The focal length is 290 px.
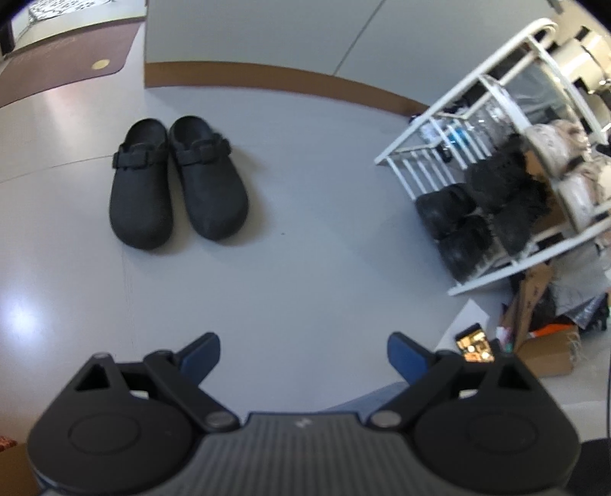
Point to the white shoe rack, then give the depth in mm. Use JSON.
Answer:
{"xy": [518, 113], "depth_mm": 467}

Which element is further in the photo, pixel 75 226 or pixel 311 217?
pixel 311 217

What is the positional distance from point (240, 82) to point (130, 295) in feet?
1.97

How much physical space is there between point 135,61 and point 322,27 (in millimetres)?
548

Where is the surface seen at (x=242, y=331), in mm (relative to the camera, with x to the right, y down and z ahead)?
(-106, 110, 476)

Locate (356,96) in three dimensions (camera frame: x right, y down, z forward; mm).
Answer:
(167, -546, 764)

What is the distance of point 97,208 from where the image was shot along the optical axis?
0.43 metres

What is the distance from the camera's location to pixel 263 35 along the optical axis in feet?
1.59

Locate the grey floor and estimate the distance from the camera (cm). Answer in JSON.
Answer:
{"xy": [306, 248], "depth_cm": 57.1}

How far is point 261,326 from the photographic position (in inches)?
19.31

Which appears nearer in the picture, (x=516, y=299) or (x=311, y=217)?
(x=311, y=217)

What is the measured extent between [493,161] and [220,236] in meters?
0.59

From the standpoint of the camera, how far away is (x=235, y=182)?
1.639ft

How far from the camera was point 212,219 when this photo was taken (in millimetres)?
450

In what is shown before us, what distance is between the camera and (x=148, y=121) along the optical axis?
1.557ft

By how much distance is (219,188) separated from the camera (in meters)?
0.47

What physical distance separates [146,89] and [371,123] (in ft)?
2.23

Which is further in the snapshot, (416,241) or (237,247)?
(416,241)

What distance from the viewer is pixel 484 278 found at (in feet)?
1.97
